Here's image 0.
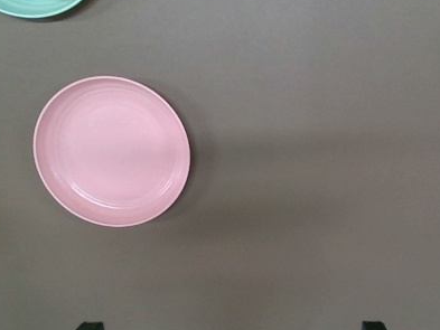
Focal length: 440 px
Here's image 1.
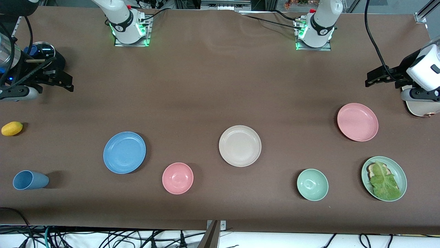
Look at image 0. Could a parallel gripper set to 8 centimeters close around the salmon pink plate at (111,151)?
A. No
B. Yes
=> A.
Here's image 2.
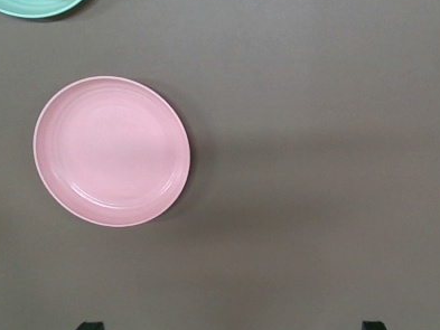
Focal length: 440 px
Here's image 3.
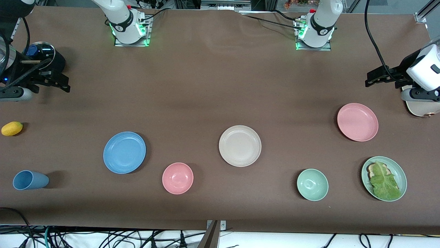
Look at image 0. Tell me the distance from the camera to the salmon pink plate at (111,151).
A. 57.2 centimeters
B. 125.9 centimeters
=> A.
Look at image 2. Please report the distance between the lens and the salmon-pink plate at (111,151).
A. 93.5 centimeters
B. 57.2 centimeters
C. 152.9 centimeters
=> B.
